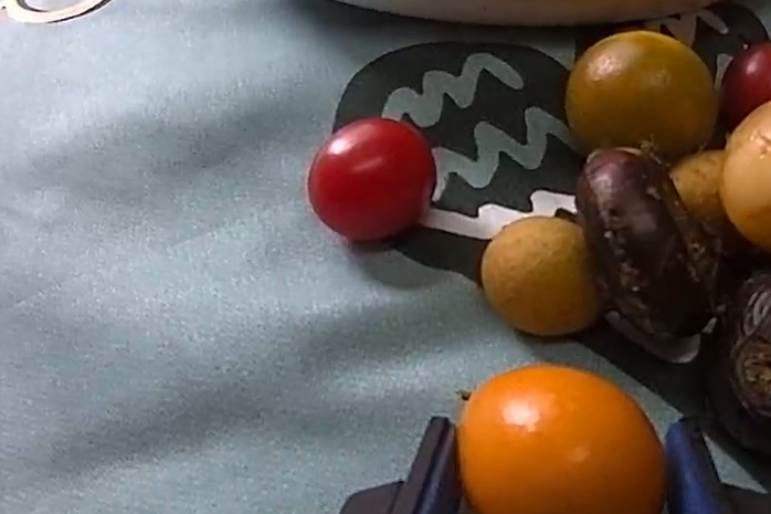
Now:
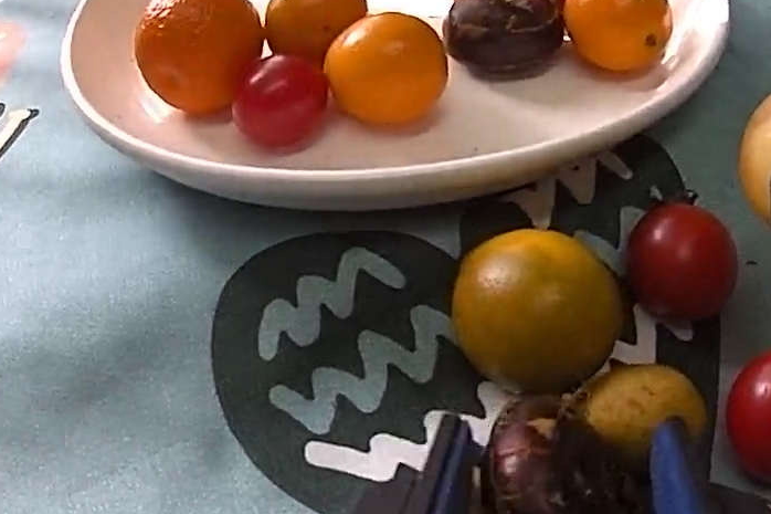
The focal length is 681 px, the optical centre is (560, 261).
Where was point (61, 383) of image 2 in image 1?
[178, 150]
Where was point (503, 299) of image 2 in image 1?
[614, 75]
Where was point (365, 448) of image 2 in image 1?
[473, 214]
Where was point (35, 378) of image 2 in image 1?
[152, 147]
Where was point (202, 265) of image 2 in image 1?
[332, 61]
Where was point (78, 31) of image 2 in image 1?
out of view
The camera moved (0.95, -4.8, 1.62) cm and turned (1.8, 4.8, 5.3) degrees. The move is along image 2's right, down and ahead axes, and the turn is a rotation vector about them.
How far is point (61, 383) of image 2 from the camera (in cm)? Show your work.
Same point in image 1: (178, 150)
Lens distortion: too large to triangulate
Depth by eye ≈ 14.3 cm
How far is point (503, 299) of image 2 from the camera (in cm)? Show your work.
Same point in image 1: (614, 75)
Lens distortion: small
Without the rotation = (614, 75) rotated by (-1.8, -4.8, -5.3) degrees = (540, 97)
Shift in y = 97 − 299 = -202 px
Pixels from centre = 97 − 261 = -164 px
Depth = (focal length × move down − pixels from centre × move ahead) / shift = (681 × (-4.8) − (-164) × 1.62) / (-202) = (-3268.8 − (-265.68)) / (-202) = -3003.12 / (-202) = 14.9 cm
